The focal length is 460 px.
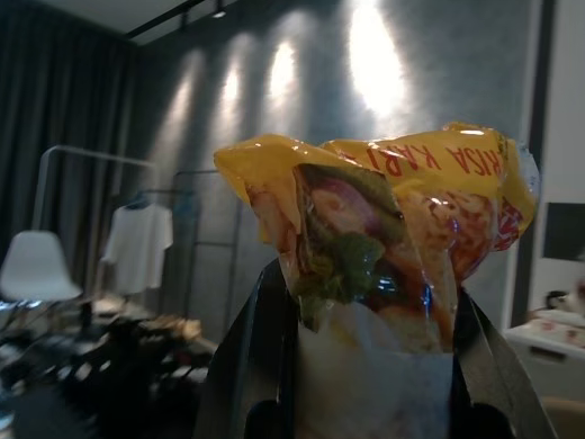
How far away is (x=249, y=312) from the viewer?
0.072 metres

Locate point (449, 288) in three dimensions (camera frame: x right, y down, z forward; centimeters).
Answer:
(2.3, 1.0, 6.7)

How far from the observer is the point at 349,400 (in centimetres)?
6.8

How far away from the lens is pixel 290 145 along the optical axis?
2.84 inches

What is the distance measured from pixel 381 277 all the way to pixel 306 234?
12 millimetres

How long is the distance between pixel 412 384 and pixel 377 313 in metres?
0.011

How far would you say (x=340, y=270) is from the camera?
67 millimetres

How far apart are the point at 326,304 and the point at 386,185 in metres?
0.020

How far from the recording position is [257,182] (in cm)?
7.2

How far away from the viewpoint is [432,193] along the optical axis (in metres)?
0.070

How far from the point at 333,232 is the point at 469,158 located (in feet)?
0.091

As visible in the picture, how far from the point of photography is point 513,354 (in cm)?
6.6

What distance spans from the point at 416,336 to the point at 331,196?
0.077ft

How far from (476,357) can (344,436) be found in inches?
0.88

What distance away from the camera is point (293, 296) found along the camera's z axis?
0.071 m

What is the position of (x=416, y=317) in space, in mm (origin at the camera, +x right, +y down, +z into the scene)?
(18, 14, 66)

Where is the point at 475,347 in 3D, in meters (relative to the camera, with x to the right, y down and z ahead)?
(0.026, 0.018, 0.066)

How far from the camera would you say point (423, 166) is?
0.241 feet
